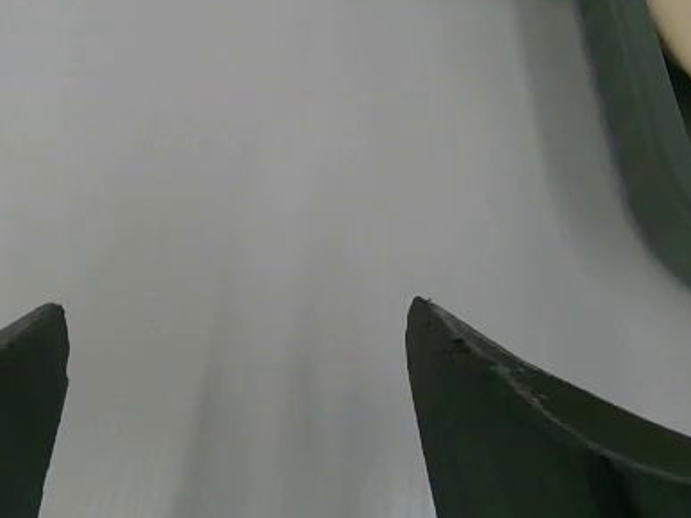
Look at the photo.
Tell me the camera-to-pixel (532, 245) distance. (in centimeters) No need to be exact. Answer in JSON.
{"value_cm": 27}

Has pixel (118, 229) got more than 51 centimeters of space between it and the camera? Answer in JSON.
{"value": false}

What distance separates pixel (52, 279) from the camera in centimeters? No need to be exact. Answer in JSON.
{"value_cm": 25}

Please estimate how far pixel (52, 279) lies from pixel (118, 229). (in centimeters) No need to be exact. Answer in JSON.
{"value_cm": 3}

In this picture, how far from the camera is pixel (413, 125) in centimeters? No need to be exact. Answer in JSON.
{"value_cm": 28}

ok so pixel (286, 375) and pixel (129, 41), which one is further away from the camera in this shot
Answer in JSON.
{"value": "pixel (129, 41)"}

